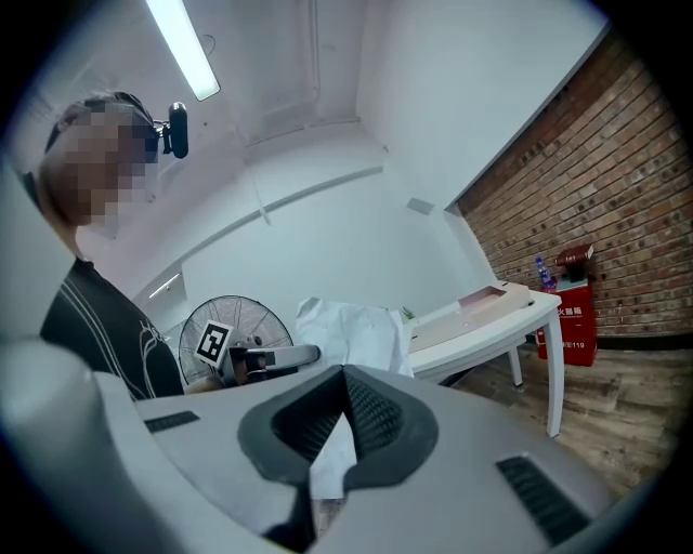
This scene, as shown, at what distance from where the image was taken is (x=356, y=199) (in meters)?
1.352

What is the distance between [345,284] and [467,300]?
31.23 inches

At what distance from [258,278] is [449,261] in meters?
1.600

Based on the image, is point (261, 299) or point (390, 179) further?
point (390, 179)

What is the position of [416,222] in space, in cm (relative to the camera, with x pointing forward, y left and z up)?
(134.4, -61.0, 49.3)

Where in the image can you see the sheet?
[352,331]

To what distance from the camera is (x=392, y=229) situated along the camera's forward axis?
1315 mm

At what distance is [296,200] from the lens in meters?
1.317

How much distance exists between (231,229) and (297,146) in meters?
1.076

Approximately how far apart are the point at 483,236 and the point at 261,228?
183.5cm

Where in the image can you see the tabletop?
(502, 327)

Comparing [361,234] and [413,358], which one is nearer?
[413,358]

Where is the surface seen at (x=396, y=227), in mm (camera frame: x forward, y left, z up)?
(1321, -419, 426)

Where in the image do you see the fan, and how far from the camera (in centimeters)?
[234,319], 87.4 centimeters

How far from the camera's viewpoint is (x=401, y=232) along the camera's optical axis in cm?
131.6

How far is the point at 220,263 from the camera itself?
1182mm

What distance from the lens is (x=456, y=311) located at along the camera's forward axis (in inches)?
29.45

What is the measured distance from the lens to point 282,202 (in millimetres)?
1299

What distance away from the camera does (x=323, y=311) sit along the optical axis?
0.263 metres
